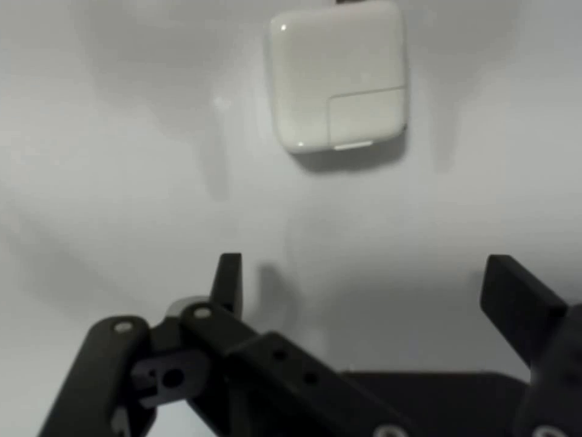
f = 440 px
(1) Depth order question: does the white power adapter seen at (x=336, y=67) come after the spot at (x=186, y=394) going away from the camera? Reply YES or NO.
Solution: YES.
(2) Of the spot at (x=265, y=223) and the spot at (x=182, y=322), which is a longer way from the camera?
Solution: The spot at (x=265, y=223).
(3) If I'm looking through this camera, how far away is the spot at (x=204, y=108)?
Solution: 0.172 m.
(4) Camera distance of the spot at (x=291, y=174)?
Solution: 0.184 m.
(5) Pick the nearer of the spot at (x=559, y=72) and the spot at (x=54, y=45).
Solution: The spot at (x=54, y=45).
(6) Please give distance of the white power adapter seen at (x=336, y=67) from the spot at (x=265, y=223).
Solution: 0.073 m.
